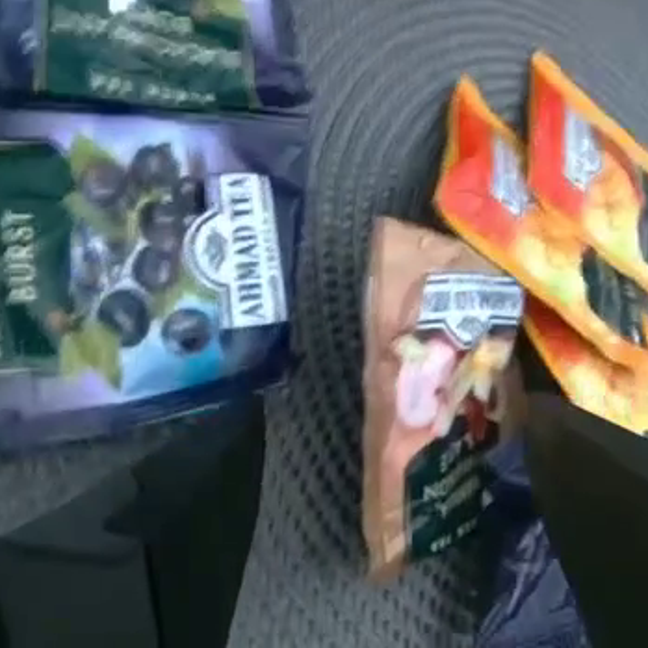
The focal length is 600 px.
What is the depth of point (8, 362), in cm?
10.0
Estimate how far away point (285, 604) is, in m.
0.123
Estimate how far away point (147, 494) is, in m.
0.068
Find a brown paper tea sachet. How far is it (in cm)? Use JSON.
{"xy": [442, 303], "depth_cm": 12.9}
